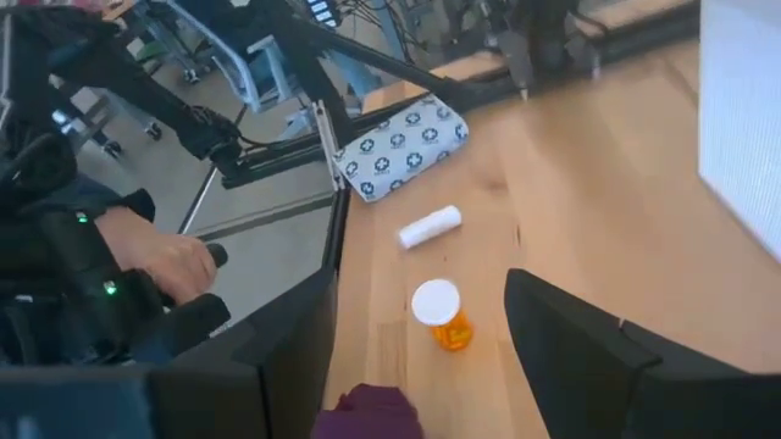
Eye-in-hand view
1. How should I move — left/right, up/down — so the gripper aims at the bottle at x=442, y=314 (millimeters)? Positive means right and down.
+34, +144
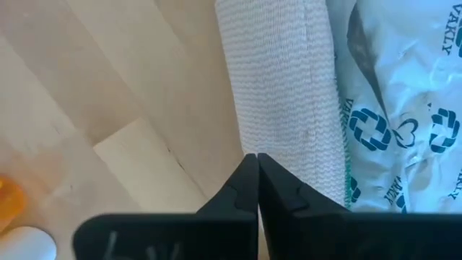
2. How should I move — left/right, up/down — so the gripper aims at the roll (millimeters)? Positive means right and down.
+16, -34
